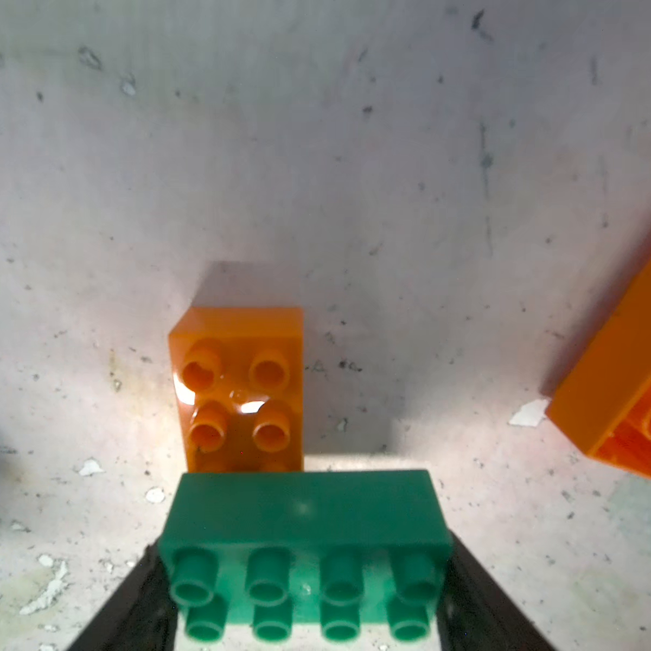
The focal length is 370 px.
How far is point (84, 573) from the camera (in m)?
0.148
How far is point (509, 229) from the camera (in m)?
0.097
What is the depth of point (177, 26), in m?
0.081
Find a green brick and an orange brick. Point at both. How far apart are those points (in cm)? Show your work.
Green brick: at (257, 532), depth ~ 7.6 cm
Orange brick: at (235, 349), depth ~ 8.4 cm
Gap across the image ~ 3.6 cm
Depth gap = 8.4 - 7.6 = 0.8 cm
Distance = sqrt(gap across the image**2 + depth gap**2) = sqrt(3.6**2 + 0.8**2) = 3.7 cm
